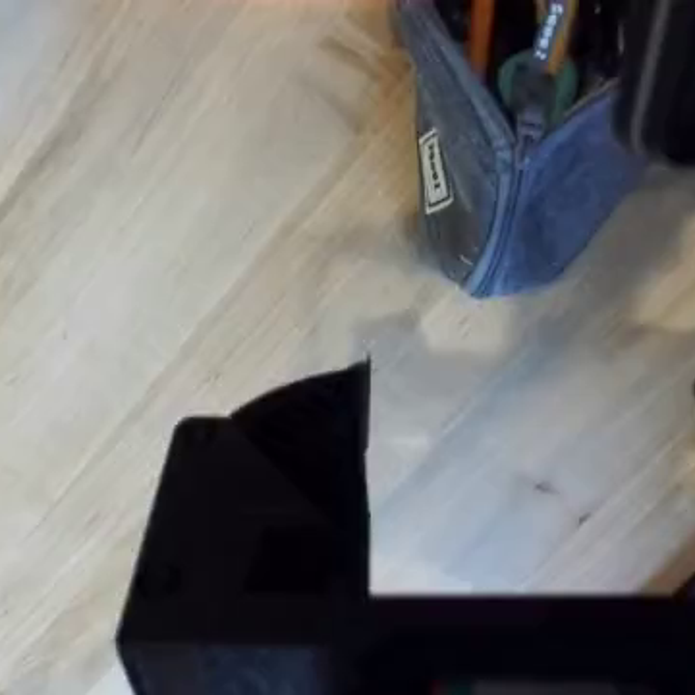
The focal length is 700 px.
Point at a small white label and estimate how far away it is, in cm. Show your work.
Pixel: (437, 184)
Edges: (431, 130), (439, 209)
Size in the image = √((439 - 431)² + (209 - 130)²) = 79 px
True size ≈ 3.6 cm
Depth = focal length · true size / size in the image = 700 · 3.6 / 79 = 31.9 cm
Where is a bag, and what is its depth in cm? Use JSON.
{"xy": [526, 180], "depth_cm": 28.4}
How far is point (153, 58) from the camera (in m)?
0.387
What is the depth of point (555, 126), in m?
0.289
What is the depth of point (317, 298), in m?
0.387
